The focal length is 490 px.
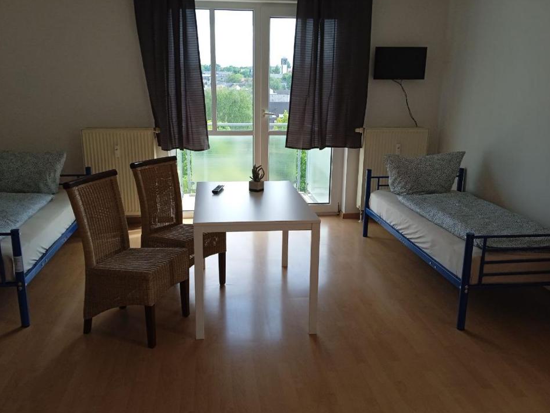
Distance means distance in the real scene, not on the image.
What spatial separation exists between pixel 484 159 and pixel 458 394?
2.58m

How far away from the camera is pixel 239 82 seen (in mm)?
4999

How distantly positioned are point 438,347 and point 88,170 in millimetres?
3325

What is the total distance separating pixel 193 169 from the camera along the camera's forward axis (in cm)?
517

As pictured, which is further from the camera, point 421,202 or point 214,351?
point 421,202

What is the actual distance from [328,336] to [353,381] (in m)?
0.44

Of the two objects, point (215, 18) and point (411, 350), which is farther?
point (215, 18)

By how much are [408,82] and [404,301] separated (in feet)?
8.71

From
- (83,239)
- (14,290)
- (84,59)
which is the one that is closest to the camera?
(83,239)

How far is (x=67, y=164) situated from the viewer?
4.87 metres

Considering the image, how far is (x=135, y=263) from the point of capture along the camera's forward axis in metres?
2.78

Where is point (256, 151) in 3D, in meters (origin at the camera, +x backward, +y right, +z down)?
(-5.20, -0.19, -0.58)

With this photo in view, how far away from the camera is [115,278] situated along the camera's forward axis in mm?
2678

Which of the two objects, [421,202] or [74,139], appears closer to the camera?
[421,202]

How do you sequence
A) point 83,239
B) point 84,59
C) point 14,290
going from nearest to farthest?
1. point 83,239
2. point 14,290
3. point 84,59

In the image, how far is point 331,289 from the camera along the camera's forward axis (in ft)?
11.6

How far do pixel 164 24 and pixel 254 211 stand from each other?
2.53 metres

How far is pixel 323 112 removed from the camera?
4.94m

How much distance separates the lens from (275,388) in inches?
94.0

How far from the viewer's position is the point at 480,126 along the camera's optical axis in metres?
4.44

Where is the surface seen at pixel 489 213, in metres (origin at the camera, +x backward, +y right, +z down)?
(-3.70, 1.60, 0.05)

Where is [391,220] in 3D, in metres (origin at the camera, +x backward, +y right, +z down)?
(-4.09, 0.96, 0.12)

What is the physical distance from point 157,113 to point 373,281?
2.60 metres
